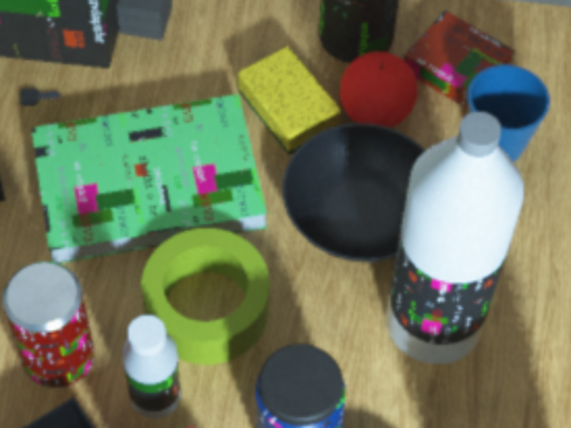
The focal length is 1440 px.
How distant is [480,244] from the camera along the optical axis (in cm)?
111.9

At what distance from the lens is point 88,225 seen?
52.75 inches

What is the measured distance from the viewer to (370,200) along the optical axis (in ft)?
4.548

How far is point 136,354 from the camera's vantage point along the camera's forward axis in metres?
1.185

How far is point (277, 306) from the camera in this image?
1.330m

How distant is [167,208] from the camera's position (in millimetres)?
1351

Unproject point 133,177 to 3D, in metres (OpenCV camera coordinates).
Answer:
(-0.144, -0.035, 1.368)

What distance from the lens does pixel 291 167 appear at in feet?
4.474

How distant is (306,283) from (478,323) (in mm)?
173

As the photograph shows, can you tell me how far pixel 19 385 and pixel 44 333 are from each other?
0.120 meters

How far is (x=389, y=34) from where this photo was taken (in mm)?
1448

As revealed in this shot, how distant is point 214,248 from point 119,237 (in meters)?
0.094

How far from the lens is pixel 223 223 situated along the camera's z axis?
1.352 meters

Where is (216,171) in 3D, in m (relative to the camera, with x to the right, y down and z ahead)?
(-0.065, -0.041, 1.373)

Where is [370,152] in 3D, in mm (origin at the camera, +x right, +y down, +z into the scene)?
(82, -59, 1398)
